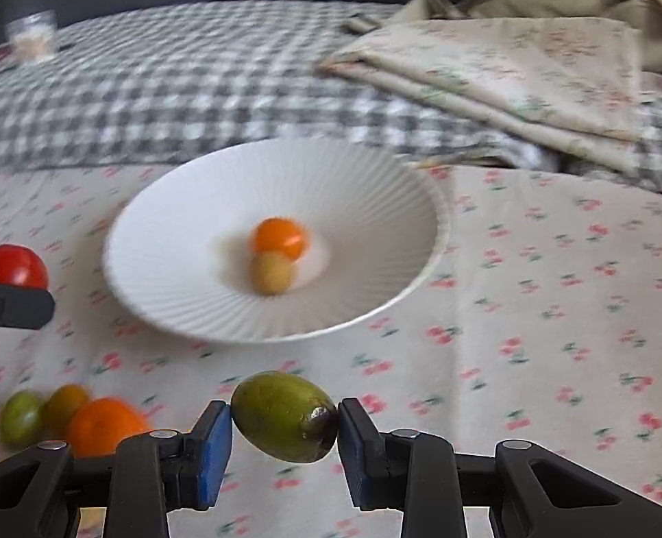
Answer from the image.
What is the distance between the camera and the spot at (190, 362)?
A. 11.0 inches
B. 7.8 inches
A
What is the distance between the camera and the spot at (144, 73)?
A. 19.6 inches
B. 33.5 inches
A
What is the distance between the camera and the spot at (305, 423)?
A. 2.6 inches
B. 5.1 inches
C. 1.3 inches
B
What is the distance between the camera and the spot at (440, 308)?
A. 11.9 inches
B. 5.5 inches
A
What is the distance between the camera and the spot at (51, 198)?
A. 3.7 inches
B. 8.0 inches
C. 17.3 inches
C
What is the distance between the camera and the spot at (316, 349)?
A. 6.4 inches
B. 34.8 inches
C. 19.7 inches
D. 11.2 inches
D
